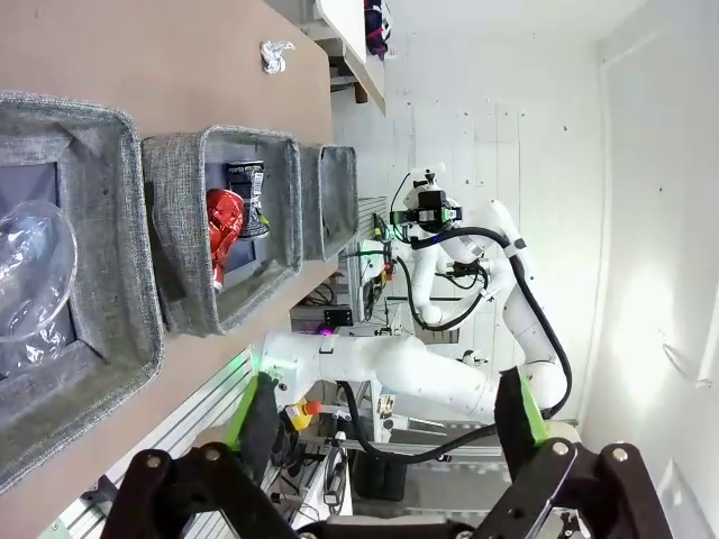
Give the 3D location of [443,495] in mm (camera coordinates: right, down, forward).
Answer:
(661, 1817, 2976)

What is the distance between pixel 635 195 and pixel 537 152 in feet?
2.902

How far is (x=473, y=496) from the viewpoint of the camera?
9.631 feet

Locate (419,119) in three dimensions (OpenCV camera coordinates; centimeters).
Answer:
(46.0, -126.2, 311.9)

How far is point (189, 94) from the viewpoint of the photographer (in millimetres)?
448

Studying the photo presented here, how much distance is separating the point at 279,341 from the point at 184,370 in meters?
0.514

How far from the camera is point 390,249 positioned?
1972mm

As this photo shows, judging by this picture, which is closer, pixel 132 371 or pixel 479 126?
pixel 132 371

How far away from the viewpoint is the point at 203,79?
18.73 inches

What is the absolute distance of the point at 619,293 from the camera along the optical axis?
2.791 meters

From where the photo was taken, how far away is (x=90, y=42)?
27.8 cm

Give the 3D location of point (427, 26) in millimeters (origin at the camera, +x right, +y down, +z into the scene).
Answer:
(532, -2051, 2896)

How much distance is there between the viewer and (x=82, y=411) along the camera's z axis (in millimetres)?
238

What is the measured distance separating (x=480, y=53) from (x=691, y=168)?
191.4 centimetres

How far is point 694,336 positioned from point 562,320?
1.545 metres

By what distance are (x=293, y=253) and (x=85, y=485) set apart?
18.16 inches

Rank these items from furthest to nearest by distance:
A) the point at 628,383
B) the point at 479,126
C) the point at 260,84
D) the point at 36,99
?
1. the point at 479,126
2. the point at 628,383
3. the point at 260,84
4. the point at 36,99

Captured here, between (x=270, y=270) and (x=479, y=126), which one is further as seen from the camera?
(x=479, y=126)

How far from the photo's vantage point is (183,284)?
15.23 inches

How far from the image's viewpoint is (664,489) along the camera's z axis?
1.845 metres

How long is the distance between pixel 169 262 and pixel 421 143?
10.001ft

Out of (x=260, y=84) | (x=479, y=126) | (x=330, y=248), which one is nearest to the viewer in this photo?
(x=260, y=84)

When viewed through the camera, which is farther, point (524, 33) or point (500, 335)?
point (500, 335)
